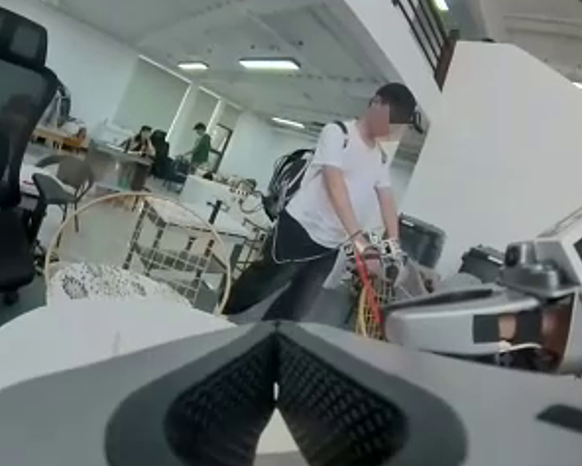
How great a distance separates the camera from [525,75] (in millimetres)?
2965

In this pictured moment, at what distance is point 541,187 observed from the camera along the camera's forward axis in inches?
115.43

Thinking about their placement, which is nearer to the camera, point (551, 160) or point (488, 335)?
point (488, 335)

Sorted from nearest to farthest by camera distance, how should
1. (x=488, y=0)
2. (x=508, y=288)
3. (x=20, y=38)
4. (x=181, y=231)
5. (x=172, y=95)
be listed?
(x=508, y=288)
(x=20, y=38)
(x=181, y=231)
(x=488, y=0)
(x=172, y=95)

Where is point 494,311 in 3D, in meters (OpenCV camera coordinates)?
(0.136, 0.057, 0.180)

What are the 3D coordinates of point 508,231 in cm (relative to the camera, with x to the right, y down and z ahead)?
(258.7, 5.9, 314.2)

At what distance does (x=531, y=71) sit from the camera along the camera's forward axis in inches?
114.98

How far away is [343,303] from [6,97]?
10.283 feet

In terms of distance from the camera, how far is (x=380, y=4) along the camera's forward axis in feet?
6.875

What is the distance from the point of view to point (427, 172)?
3682 mm

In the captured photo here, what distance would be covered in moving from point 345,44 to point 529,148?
8.601 feet

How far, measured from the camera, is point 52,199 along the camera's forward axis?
0.759m

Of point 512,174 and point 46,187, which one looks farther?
point 512,174

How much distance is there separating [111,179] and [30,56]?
3400mm

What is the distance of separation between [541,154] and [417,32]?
2.153 m

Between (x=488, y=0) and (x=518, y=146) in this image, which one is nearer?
(x=518, y=146)

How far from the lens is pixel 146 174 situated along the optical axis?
3914 mm

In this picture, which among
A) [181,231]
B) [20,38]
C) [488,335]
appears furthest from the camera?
[181,231]

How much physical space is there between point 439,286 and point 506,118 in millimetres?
2420

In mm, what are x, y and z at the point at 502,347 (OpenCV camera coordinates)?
(142, 82, 178)

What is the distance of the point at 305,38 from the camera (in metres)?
3.201

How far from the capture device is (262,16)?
293.8cm

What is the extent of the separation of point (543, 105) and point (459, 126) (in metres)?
1.150
